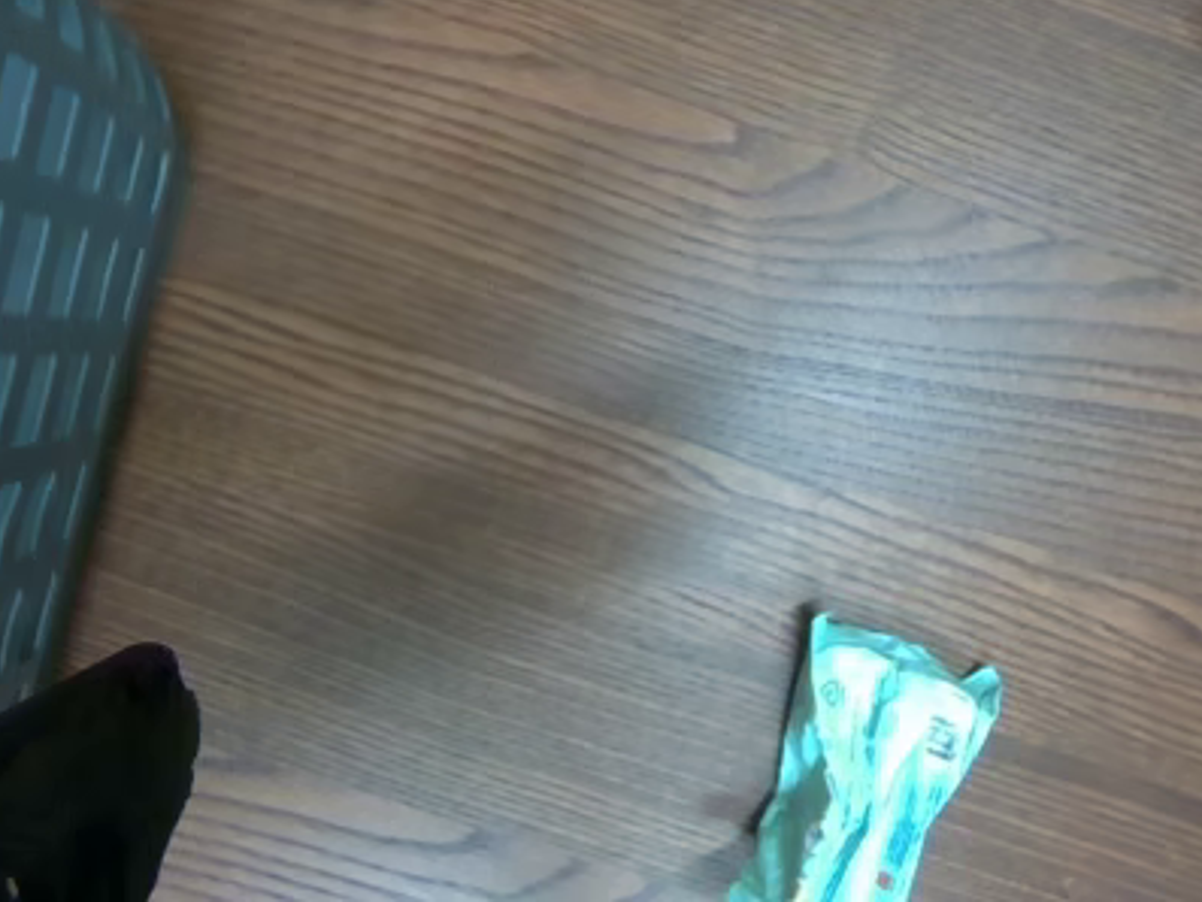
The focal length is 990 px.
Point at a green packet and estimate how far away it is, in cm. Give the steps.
Position in the image: (894, 721)
Endpoints: (781, 759), (940, 808)
Span in pixels = √((940 − 781)² + (808 − 759)²) = 166 px
Actual span ≈ 5.9 cm
Depth = focal length × actual span / span in pixels = 990 × 5.9 / 166 = 35.2 cm
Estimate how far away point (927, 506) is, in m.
0.38
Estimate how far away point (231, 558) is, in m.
0.36
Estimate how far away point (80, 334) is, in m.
0.28
